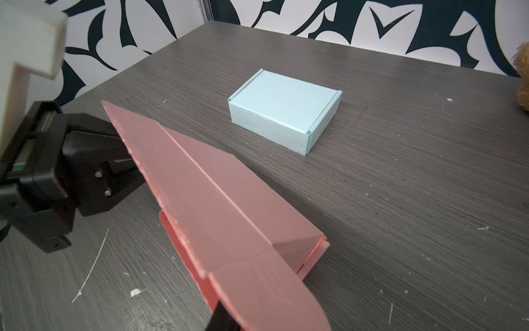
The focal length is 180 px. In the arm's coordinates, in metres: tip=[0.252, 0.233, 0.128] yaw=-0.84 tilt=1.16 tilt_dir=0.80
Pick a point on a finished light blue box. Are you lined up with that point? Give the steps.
Finished light blue box: pixel (285, 108)
Where the gripper would land if lowered straight down: (269, 299)
Offset right in the image ≈ 0.043 m
Offset up in the image ≈ 0.220 m
Image right, in the arm's axes = (cos(yaw), sin(yaw)) = (cos(-0.84), sin(-0.84)) = (0.667, -0.745)
Image up, in the arm's axes = (-sin(yaw), cos(yaw)) = (0.745, 0.667)
Move = offset right × image right + offset up × image up = 0.043 × (0.667, -0.745) + 0.220 × (0.745, 0.667) = (0.193, 0.115) m
Goal = tip + move = (0.252, 0.233) + (0.193, 0.115) = (0.445, 0.348) m
Length of the move = √(0.193² + 0.115²) = 0.225 m
Lined up (within 0.02 m)? 0.225 ≥ 0.02, so no
